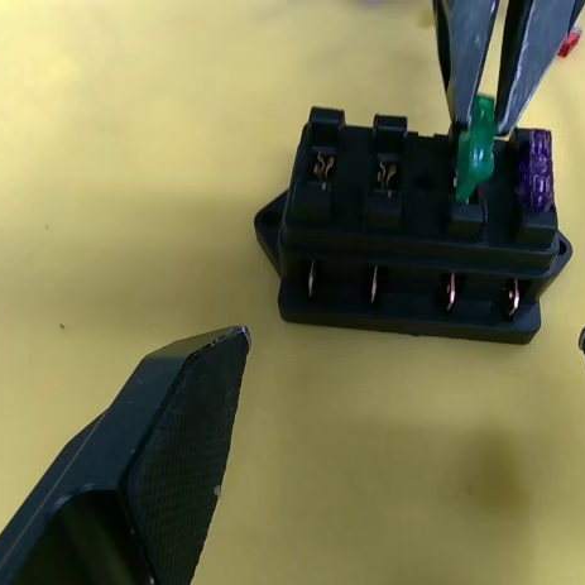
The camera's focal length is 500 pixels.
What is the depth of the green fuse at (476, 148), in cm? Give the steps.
Actual span ≈ 1.9 cm
Edges: (473, 190), (480, 95)
Apparent span = √((480 - 473)² + (190 - 95)²) = 95 px
Depth = focal length · actual span / apparent span = 500 · 1.9 / 95 = 10.0 cm
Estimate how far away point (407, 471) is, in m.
0.10
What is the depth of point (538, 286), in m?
0.11
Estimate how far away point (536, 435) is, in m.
0.11
